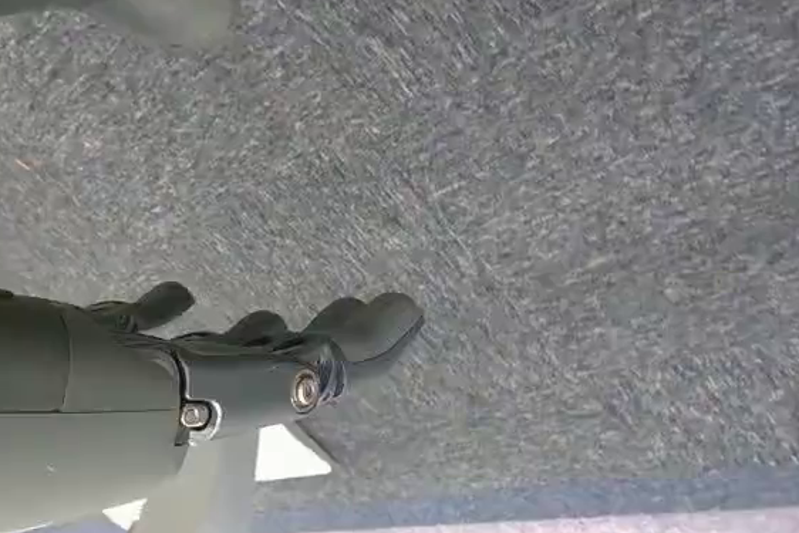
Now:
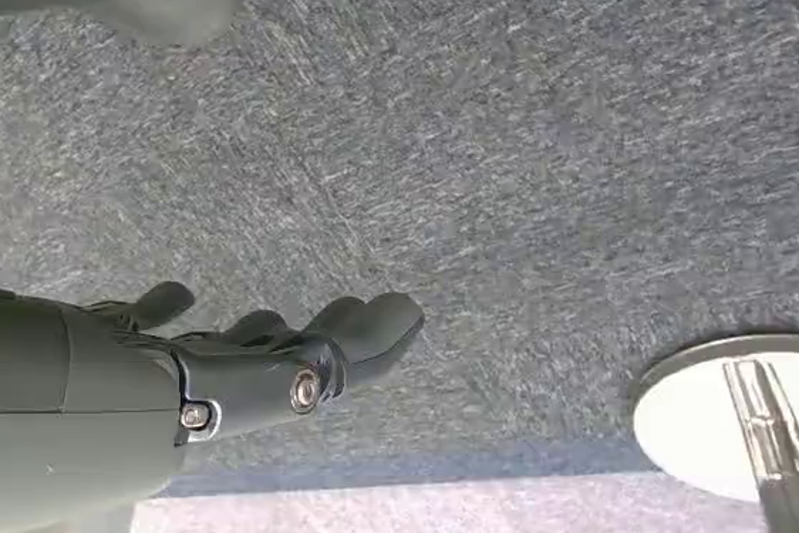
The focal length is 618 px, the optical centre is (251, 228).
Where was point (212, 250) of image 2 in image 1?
[315, 277]
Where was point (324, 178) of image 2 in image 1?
[433, 194]
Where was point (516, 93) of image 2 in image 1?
[649, 85]
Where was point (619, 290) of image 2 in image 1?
[787, 296]
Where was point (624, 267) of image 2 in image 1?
[793, 270]
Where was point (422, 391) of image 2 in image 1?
[551, 417]
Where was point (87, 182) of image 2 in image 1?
[185, 216]
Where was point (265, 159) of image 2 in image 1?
[367, 179]
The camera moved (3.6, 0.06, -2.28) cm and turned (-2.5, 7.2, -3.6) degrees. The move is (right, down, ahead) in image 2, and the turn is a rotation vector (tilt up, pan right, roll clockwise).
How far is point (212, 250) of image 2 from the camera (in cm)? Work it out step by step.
Match in image 1: (315, 277)
Lens distortion: small
Without the rotation = (315, 277) rotated by (2.5, -7.2, 3.6) degrees = (235, 251)
Shift in x = 235 - 212 = 23 px
Pixels from centre = 235 - 251 = -16 px
Depth = (focal length * move right - pixels from centre * move ahead) / shift = (618 * 3.6 - (-16) * (-2.28)) / 23 = (2224.8 - 36.48) / 23 = 2188.32 / 23 = 95.1 cm
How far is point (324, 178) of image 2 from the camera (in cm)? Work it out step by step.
Match in image 1: (433, 194)
Lens distortion: small
Without the rotation = (433, 194) rotated by (2.5, -7.2, 3.6) degrees = (354, 177)
Shift in x = 354 - 324 = 30 px
Pixels from centre = 354 - 251 = 103 px
Depth = (focal length * move right - pixels from centre * move ahead) / shift = (618 * 3.6 - 103 * (-2.28)) / 30 = (2224.8 - (-234.84)) / 30 = 2459.64 / 30 = 82.0 cm
